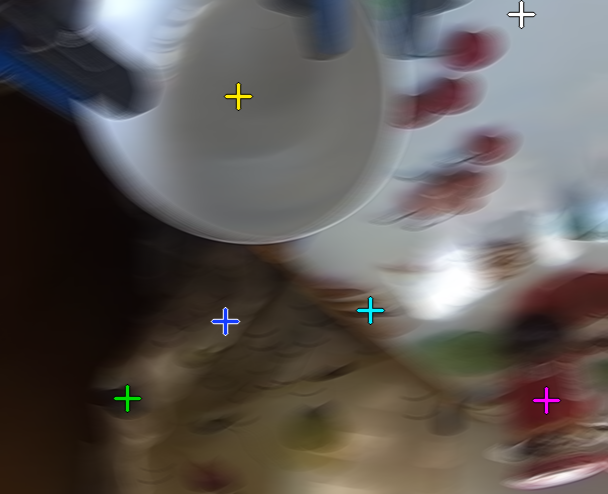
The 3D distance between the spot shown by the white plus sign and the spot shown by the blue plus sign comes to 41.4 centimeters.
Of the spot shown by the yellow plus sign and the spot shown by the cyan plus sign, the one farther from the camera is the spot shown by the cyan plus sign.
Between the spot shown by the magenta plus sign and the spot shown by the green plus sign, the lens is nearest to the spot shown by the magenta plus sign.
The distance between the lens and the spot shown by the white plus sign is 15.2 centimeters.
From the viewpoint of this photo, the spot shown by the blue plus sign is 47.2 centimeters away.
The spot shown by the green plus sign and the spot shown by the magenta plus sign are 42.3 centimeters apart.
